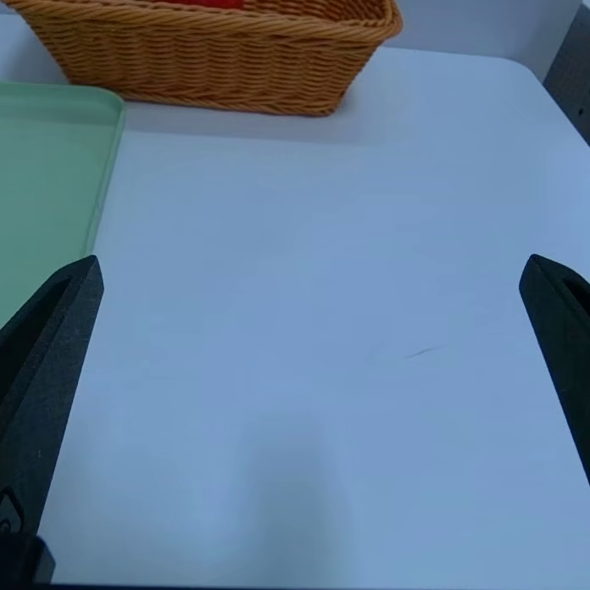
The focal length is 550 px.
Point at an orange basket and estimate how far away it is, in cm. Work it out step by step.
Pixel: (270, 57)
Endpoints: (49, 51), (373, 51)
Size in pixels = 373 - 49 = 324 px
True size ≈ 24.4 cm
Depth = focal length · true size / size in pixels = 550 · 24.4 / 324 = 41.4 cm
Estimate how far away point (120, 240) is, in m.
0.343
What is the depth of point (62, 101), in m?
0.439
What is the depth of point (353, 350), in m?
0.301
